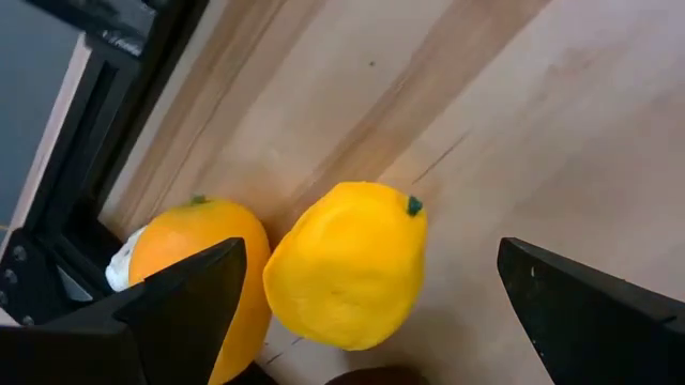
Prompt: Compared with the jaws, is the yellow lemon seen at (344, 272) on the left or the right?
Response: left

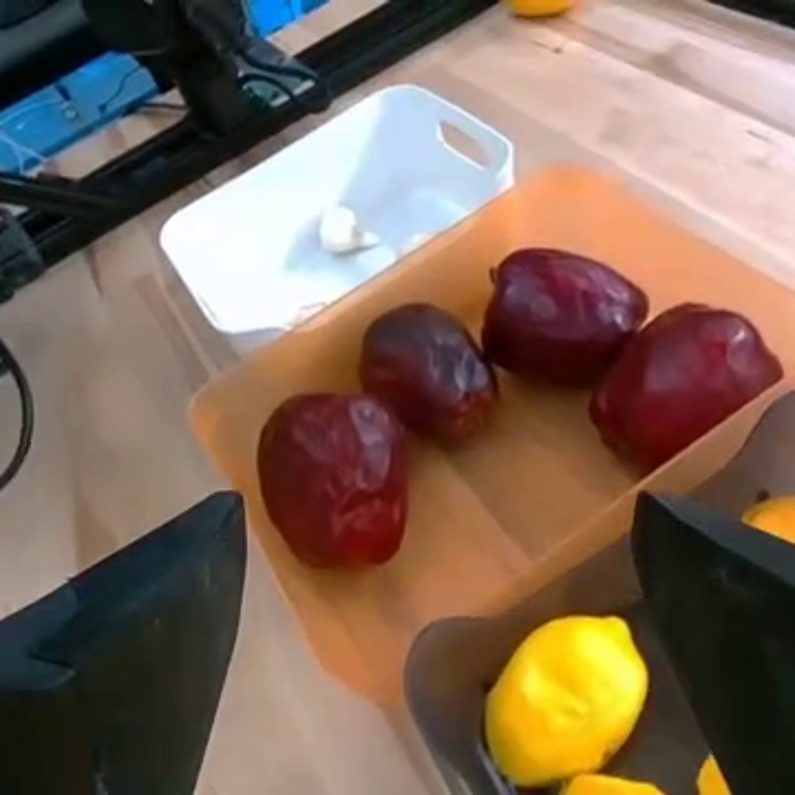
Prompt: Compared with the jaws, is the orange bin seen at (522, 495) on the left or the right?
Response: right

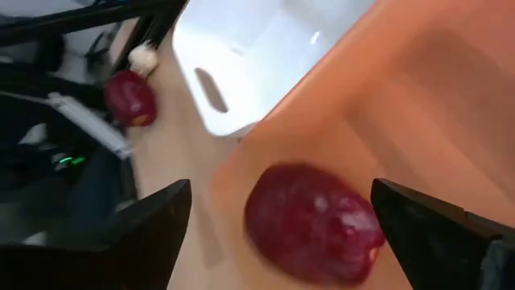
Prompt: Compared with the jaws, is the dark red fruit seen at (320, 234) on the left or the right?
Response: right

